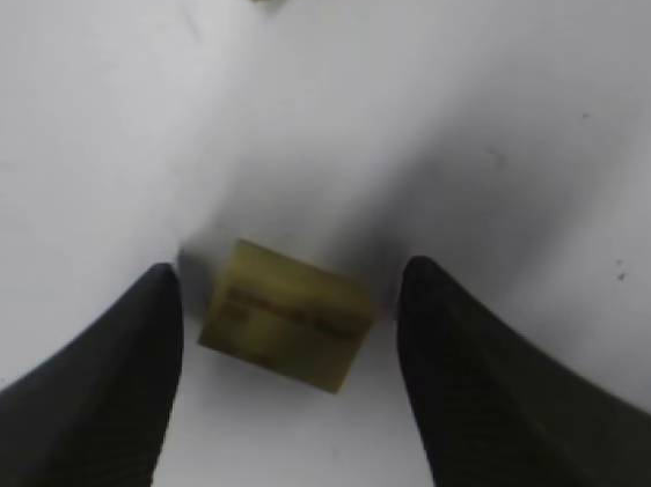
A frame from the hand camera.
gap fingertips the eraser at (286, 315)	1.3 cm.
